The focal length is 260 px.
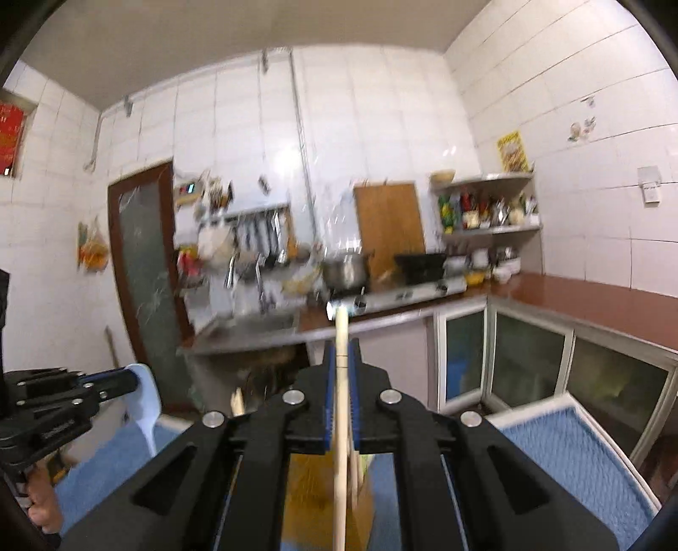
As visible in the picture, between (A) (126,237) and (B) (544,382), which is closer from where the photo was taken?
(B) (544,382)

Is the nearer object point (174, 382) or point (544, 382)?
point (544, 382)

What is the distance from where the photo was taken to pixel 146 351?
1.527m

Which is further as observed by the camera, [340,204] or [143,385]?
[340,204]

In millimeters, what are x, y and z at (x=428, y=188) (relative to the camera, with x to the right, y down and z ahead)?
(612, -620, 1660)

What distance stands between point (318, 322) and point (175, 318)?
110.1 cm

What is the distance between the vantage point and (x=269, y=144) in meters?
1.486

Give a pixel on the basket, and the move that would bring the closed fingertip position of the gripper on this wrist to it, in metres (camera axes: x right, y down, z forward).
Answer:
(309, 487), offset (-0.036, 0.206, 0.101)

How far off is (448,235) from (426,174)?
452mm

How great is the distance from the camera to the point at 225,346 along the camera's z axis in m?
1.005

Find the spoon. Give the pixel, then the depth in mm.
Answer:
[146, 400], 150 mm

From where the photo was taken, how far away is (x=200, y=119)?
1.391 m

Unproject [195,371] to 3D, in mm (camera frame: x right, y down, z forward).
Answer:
(-661, 423, 1008)

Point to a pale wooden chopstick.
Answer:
(341, 424)

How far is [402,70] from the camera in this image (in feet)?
5.062

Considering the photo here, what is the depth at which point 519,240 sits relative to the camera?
1.447 m

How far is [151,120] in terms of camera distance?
1328 millimetres

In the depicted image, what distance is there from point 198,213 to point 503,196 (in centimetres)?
197.1

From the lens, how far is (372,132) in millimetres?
1569

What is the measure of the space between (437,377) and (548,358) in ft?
1.888
